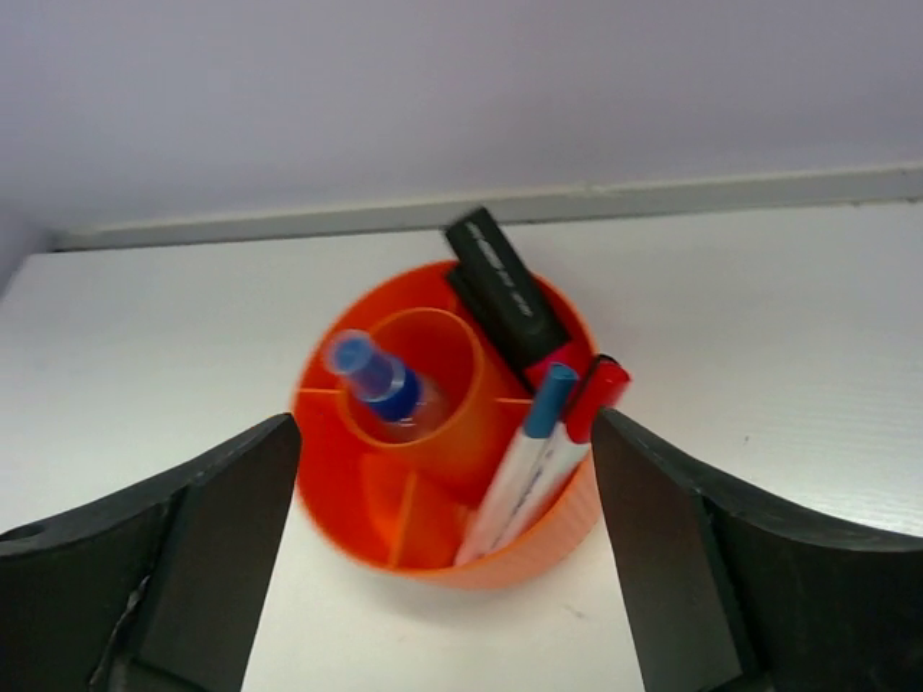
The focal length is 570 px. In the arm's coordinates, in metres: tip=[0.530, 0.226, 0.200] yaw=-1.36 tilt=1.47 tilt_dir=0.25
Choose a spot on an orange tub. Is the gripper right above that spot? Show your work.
Orange tub: pixel (418, 505)
Going straight down, the gripper lands at: (535, 527)
Offset right in the picture ≈ -0.047 m
Offset up in the picture ≈ 0.012 m
Picture right, in the arm's axes = (cos(yaw), sin(yaw)) = (cos(-1.36), sin(-1.36)) = (0.209, -0.978)
Picture up, in the arm's axes = (-sin(yaw), cos(yaw)) = (0.978, 0.209)
Move = offset right * picture right + offset up * picture up = -0.047 * (0.209, -0.978) + 0.012 * (0.978, 0.209) = (0.002, 0.048) m
Goal = tip + move = (0.530, 0.226) + (0.002, 0.048) = (0.532, 0.274) m
Distance to move = sqrt(0.002^2 + 0.048^2) = 0.048 m
Lined up (within 0.02 m)? 0.048 >= 0.02, so no
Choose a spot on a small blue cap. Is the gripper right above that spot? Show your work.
Small blue cap: pixel (555, 388)
Going straight down, the gripper lands at: (535, 527)
Offset right in the picture ≈ 0.019 m
Offset up in the picture ≈ 0.043 m
Picture right, in the arm's axes = (cos(yaw), sin(yaw)) = (cos(-1.36), sin(-1.36)) = (0.209, -0.978)
Picture up, in the arm's axes = (-sin(yaw), cos(yaw)) = (0.978, 0.209)
Move = offset right * picture right + offset up * picture up = 0.019 * (0.209, -0.978) + 0.043 * (0.978, 0.209) = (0.046, -0.010) m
Goal = tip + move = (0.530, 0.226) + (0.046, -0.010) = (0.576, 0.216) m
Distance to move = sqrt(0.046^2 + (-0.010)^2) = 0.047 m
Lined up (within 0.02 m)? 0.047 >= 0.02, so no
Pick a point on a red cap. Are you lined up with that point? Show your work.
Red cap: pixel (607, 378)
Going straight down, the gripper lands at: (535, 527)
Offset right in the picture ≈ 0.040 m
Offset up in the picture ≈ 0.038 m
Picture right, in the arm's axes = (cos(yaw), sin(yaw)) = (cos(-1.36), sin(-1.36)) = (0.209, -0.978)
Picture up, in the arm's axes = (-sin(yaw), cos(yaw)) = (0.978, 0.209)
Move = offset right * picture right + offset up * picture up = 0.040 * (0.209, -0.978) + 0.038 * (0.978, 0.209) = (0.046, -0.031) m
Goal = tip + move = (0.530, 0.226) + (0.046, -0.031) = (0.576, 0.195) m
Distance to move = sqrt(0.046^2 + (-0.031)^2) = 0.055 m
Lined up (within 0.02 m)? 0.055 >= 0.02, so no
